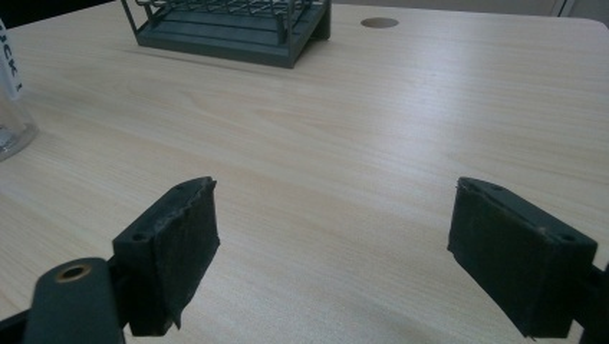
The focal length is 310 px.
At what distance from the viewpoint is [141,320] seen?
6.4 centimetres

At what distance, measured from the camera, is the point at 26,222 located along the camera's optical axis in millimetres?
177

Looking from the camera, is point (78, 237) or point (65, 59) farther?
point (65, 59)

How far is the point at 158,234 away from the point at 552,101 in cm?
29.9

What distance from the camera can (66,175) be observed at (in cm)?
20.7

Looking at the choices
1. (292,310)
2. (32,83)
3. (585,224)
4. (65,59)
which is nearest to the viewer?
(292,310)

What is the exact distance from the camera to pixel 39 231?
0.562 feet

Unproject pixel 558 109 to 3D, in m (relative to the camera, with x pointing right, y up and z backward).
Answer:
(0.193, 0.047, -0.236)

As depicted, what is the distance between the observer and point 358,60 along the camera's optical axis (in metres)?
0.322

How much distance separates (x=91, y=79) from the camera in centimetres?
32.3

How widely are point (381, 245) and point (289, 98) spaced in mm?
162

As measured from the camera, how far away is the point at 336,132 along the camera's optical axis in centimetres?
22.8

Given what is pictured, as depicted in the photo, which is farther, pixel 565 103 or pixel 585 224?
pixel 565 103

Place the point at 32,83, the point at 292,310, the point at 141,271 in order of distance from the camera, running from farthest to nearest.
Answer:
the point at 32,83
the point at 292,310
the point at 141,271

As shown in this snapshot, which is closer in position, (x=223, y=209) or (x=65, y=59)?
(x=223, y=209)

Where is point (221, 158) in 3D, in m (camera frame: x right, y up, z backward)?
(-0.056, 0.009, -0.212)

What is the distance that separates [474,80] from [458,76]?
14mm

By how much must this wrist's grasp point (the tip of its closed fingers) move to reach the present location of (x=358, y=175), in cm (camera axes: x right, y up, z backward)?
(2.5, 0.4, -8.0)

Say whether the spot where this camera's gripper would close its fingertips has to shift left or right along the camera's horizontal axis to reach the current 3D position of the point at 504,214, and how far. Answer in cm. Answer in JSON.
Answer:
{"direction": "right", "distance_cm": 4.1}

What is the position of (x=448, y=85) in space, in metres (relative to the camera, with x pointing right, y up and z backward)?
(0.127, 0.076, -0.273)

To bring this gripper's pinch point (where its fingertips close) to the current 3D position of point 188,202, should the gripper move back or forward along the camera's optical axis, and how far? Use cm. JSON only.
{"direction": "back", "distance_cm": 3.8}

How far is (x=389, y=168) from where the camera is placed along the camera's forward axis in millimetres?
196

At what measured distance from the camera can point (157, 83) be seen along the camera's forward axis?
1.008 feet

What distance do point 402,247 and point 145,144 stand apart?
19.1 centimetres

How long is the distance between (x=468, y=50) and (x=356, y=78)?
0.447 ft

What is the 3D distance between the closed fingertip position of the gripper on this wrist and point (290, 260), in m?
0.054

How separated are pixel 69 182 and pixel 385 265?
20.1 cm
